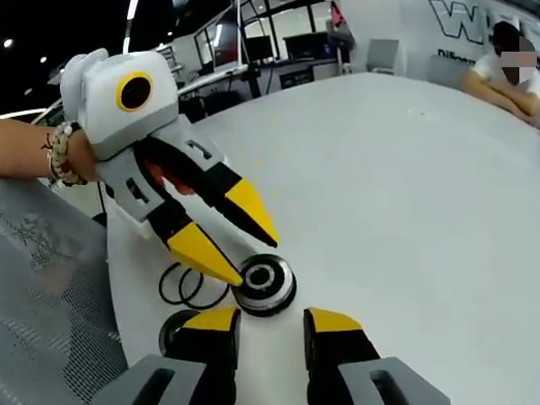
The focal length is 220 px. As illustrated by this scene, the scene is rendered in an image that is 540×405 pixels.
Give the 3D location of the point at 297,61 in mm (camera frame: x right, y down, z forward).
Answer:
(270, -1385, 1817)

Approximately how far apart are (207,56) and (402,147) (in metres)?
5.18

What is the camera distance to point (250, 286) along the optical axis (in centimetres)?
13.2

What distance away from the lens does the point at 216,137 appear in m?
0.42

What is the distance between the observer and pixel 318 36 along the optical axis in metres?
2.19

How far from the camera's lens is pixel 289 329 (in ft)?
0.41

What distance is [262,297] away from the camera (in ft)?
0.41

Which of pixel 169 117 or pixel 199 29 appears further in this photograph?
pixel 199 29

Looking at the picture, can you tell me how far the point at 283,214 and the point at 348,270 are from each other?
3.32 inches

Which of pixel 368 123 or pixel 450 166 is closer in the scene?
pixel 450 166

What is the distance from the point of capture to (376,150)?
27.4 cm

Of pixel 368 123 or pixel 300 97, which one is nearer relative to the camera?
pixel 368 123

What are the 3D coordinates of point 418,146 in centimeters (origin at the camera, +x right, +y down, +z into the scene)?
(22.3, -8.4, 26.6)

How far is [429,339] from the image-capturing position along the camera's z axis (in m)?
0.09

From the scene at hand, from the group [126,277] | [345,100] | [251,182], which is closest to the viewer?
[126,277]

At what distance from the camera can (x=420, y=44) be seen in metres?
1.33

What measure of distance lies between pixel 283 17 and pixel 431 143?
3.87 meters

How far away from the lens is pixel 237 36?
0.51m

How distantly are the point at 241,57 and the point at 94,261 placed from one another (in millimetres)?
628

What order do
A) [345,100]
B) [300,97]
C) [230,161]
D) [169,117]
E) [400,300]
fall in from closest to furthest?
[400,300] < [169,117] < [230,161] < [345,100] < [300,97]

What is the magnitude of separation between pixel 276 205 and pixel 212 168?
91mm

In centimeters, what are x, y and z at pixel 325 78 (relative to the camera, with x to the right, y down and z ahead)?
(58.4, -131.2, 198.6)

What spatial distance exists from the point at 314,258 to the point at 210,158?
0.357ft
